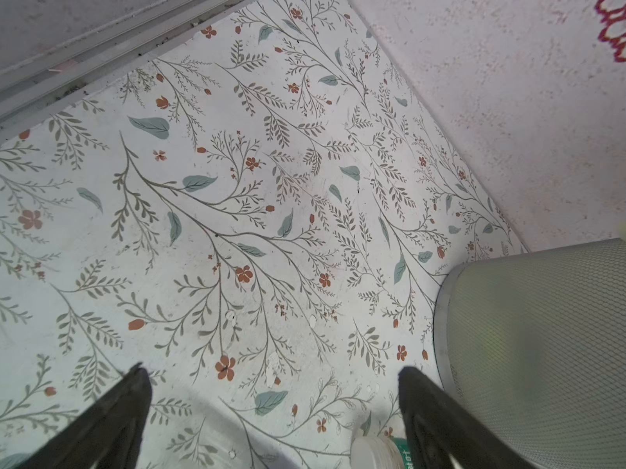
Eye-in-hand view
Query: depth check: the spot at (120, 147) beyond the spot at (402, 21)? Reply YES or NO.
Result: NO
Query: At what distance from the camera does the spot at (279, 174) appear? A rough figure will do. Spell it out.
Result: twenty-eight centimetres
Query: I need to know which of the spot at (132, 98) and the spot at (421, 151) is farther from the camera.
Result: the spot at (421, 151)
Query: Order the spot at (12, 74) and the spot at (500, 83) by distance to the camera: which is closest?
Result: the spot at (12, 74)
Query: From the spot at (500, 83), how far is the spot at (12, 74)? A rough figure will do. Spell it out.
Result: fifty-nine centimetres
